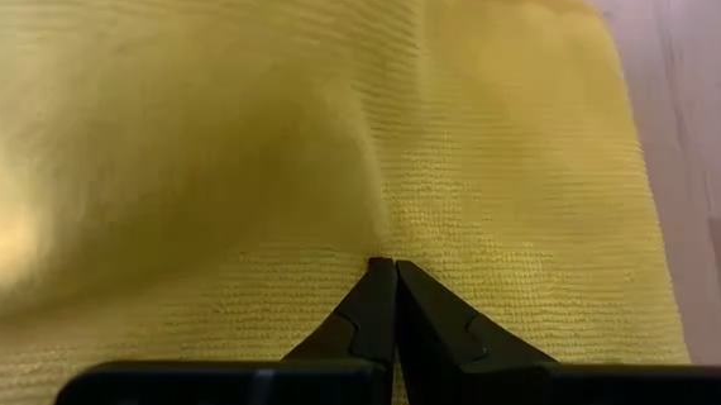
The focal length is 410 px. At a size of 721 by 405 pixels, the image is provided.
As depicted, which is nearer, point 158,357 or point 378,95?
point 158,357

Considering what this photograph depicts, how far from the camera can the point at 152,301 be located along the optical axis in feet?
0.304

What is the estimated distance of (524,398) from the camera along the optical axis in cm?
4.0

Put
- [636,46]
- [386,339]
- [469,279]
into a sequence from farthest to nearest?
[636,46]
[469,279]
[386,339]

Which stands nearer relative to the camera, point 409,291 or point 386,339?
point 386,339

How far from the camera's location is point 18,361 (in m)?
0.082

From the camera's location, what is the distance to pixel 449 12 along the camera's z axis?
0.128 metres

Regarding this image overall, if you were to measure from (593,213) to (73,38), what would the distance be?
0.470 feet

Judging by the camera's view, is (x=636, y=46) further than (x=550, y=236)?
Yes

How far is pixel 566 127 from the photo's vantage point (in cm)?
12.3

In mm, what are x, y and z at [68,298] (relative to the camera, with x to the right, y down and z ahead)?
(-63, 21, 88)

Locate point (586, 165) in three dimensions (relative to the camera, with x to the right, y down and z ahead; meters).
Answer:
(0.066, -0.011, 0.119)

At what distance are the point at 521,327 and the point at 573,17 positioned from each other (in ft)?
0.345

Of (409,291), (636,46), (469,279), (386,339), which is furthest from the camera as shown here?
(636,46)

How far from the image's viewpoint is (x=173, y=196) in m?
0.098

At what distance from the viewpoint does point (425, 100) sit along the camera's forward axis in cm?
11.8

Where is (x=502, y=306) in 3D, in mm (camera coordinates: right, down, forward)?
(36, 27, 103)

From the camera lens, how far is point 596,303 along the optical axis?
0.349 feet

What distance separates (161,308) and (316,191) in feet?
0.148

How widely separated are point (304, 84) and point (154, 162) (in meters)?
0.043

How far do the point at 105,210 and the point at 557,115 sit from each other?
125mm

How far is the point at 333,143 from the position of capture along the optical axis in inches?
4.24

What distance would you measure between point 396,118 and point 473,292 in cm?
5.1
